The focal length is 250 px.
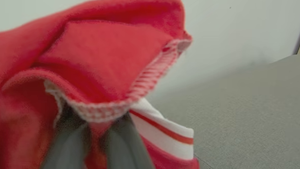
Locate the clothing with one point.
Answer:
(26, 95)

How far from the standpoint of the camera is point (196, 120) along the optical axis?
0.63 meters

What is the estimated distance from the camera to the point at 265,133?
61.3 centimetres

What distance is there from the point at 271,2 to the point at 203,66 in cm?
46.9

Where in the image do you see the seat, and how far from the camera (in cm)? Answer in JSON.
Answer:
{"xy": [273, 152], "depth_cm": 56.6}

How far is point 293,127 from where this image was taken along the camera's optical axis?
644 mm

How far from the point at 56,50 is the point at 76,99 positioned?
1.8 cm

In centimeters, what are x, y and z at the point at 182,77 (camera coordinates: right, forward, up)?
(11.1, 94.1, 2.6)

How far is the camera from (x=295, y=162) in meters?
0.55

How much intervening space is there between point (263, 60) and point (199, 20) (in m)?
0.66

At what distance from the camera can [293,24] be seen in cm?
151.4

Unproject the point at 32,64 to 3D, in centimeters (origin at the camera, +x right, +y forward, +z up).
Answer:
(-3.9, 7.9, 0.7)

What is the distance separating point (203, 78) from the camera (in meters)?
1.04

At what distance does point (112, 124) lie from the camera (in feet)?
0.27

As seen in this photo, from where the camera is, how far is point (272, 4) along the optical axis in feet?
3.96

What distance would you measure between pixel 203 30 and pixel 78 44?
2.856ft
